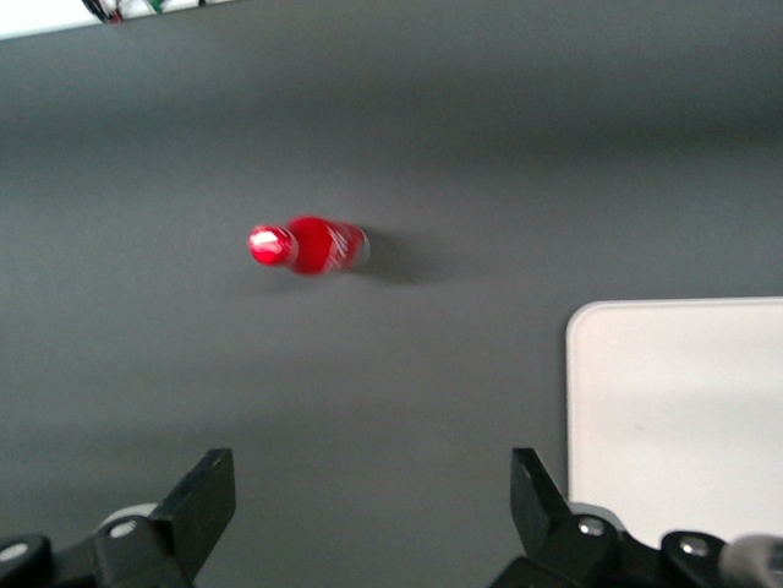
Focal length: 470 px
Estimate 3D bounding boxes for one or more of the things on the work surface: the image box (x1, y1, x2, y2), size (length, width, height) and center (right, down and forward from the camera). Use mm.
1. red bottle: [248, 217, 368, 276]; [48, 45, 182]; [-60, -41, 420] mm

